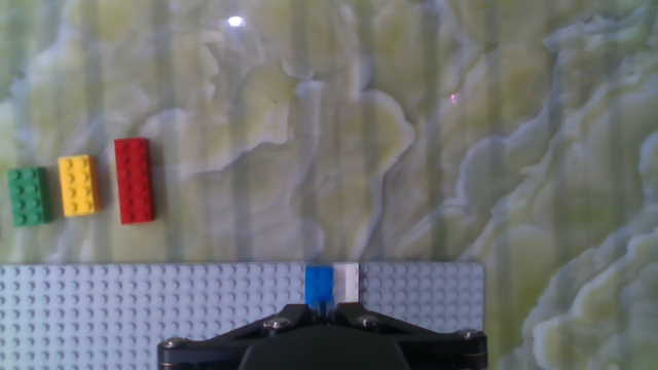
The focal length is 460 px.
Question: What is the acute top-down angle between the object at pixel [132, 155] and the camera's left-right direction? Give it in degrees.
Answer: 85

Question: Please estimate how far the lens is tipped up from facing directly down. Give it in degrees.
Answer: 5

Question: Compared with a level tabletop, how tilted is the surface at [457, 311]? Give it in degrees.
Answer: 1

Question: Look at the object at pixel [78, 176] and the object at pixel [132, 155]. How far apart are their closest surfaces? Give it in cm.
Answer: 1.1

